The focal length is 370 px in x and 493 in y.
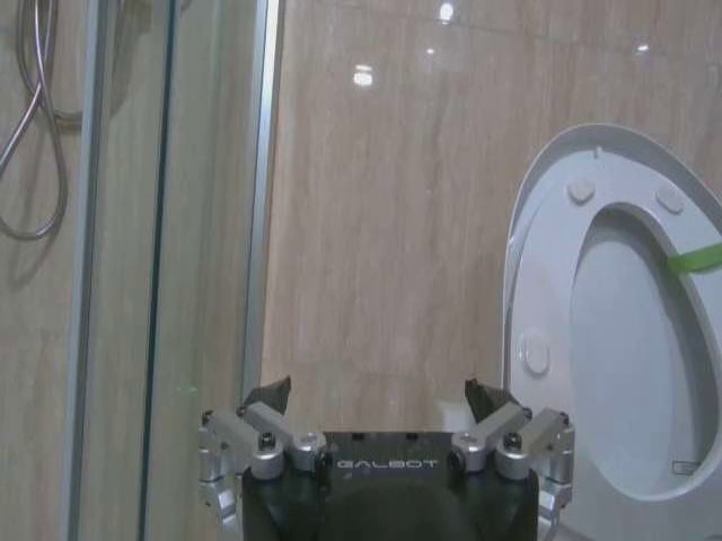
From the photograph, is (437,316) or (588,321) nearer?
(588,321)

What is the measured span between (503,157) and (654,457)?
505 millimetres

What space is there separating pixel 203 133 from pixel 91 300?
26.0 centimetres

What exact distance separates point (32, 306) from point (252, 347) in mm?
457

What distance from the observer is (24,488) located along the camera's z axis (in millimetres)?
741

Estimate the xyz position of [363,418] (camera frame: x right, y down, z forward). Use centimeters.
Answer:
(0.0, 23.5, 79.0)

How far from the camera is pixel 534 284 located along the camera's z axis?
1.607 ft

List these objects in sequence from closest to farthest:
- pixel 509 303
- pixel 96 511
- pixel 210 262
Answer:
pixel 96 511
pixel 509 303
pixel 210 262

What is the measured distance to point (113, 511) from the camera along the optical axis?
1.324ft

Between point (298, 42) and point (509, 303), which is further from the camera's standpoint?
point (298, 42)

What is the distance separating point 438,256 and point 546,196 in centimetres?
30.2

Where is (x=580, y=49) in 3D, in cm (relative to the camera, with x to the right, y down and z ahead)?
(49.3, -38.4, 82.5)

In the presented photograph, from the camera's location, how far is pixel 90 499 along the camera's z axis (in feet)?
1.25

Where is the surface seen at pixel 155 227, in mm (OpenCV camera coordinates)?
(-256, -43, 447)

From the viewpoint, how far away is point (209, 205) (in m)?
0.62

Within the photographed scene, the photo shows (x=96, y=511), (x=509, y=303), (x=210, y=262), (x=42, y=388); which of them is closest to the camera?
(x=96, y=511)

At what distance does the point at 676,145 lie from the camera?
82.6 cm

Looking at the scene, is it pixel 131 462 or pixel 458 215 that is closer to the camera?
pixel 131 462

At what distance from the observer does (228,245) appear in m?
0.71

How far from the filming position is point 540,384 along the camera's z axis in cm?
46.0

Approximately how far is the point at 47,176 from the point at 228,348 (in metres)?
0.48

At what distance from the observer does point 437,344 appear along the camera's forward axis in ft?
2.62

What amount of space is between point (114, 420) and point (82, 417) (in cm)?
3.2
